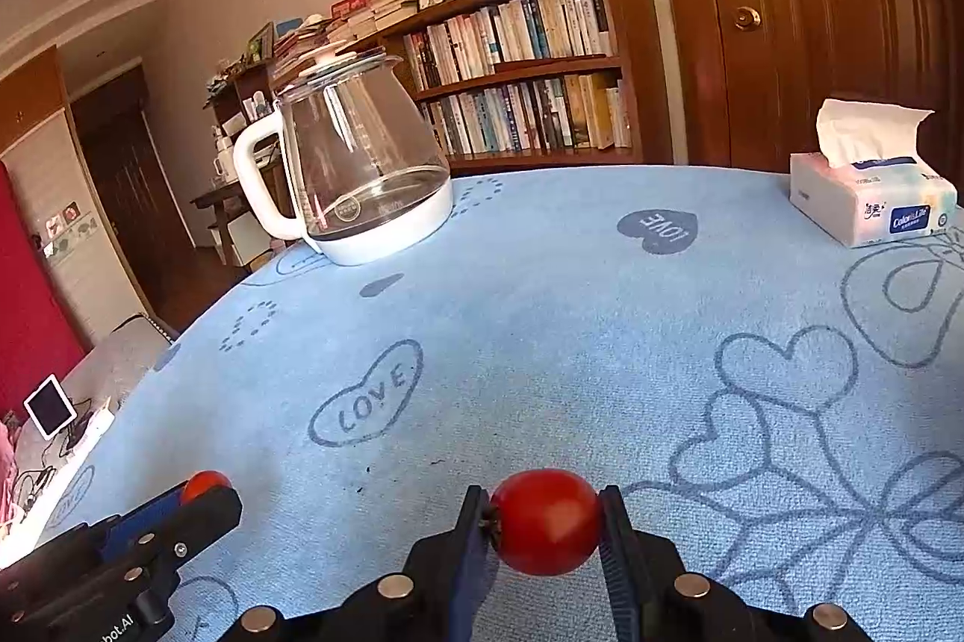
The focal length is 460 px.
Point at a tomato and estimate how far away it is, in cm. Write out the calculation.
Position in the image: (550, 514)
Edge pixels: (497, 527), (599, 517)
Apparent size = √((599 - 497)² + (527 - 517)²) = 102 px
Actual size ≈ 2.5 cm
Depth = focal length · actual size / apparent size = 460 · 2.5 / 102 = 11.3 cm
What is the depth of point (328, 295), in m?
0.347
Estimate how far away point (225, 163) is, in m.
1.779
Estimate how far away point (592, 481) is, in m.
0.181
